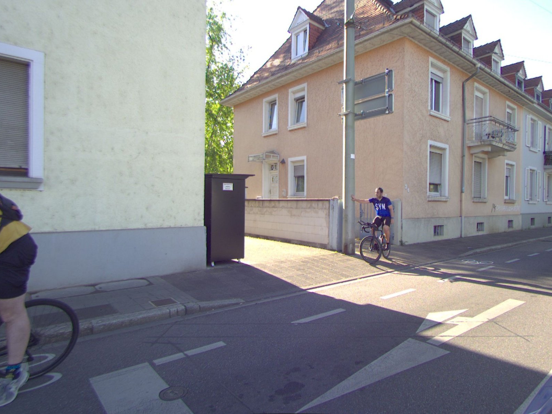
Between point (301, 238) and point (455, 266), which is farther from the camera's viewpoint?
point (301, 238)

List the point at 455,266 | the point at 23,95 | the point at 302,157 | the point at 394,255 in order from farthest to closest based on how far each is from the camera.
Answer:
the point at 302,157 > the point at 394,255 > the point at 455,266 > the point at 23,95

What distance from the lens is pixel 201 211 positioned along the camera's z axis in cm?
726

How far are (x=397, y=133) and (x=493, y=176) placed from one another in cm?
813

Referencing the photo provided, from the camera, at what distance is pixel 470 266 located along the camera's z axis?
8.29m

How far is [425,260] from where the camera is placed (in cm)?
925

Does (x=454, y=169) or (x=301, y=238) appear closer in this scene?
(x=301, y=238)

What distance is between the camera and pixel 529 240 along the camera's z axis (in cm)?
1415

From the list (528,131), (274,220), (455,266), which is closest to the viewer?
(455,266)

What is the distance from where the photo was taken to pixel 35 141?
5.51 meters

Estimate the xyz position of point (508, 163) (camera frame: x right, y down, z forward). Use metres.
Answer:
(12.54, -2.25, 18.00)

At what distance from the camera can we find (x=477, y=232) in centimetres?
1572

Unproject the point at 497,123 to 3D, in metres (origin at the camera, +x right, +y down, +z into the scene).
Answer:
(9.68, -3.51, 14.57)

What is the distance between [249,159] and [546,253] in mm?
13003

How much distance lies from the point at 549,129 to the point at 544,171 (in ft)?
9.89

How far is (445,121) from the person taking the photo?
1365 centimetres

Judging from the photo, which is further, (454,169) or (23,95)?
(454,169)

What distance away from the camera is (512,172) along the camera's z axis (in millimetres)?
19044

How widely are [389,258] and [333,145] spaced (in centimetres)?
669

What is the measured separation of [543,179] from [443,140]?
13916 millimetres

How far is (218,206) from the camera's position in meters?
7.52

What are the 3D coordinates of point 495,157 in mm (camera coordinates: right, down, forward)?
(11213, -2421, 16998)

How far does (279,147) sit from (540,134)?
1758cm
